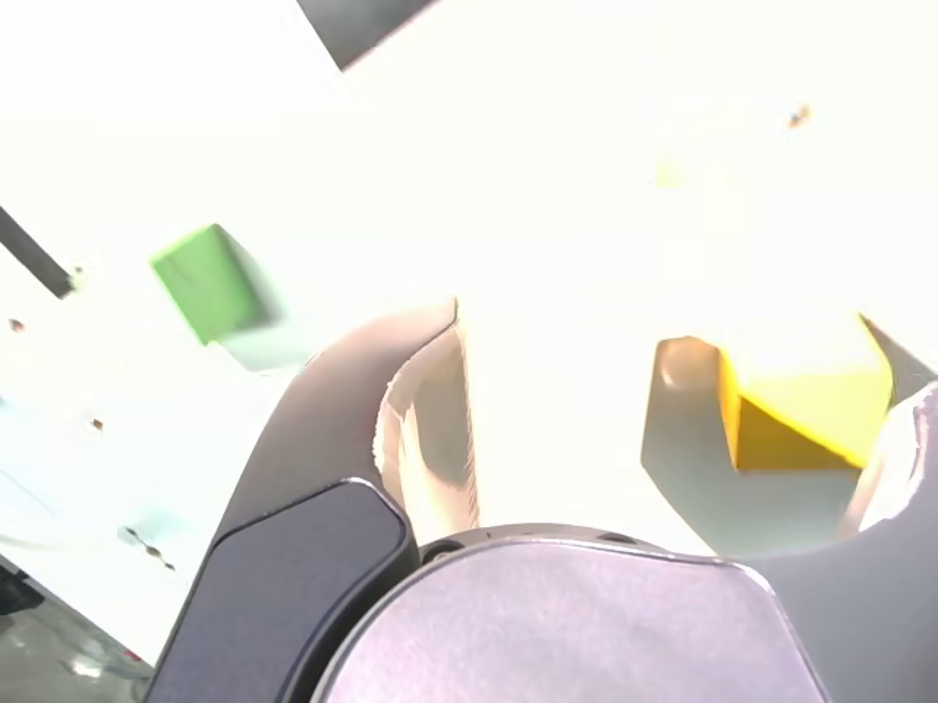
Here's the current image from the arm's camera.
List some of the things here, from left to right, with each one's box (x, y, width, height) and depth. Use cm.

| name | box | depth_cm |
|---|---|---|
| green block | [149, 224, 118, 120] | 21.6 |
| yellow block | [657, 160, 26, 27] | 18.0 |

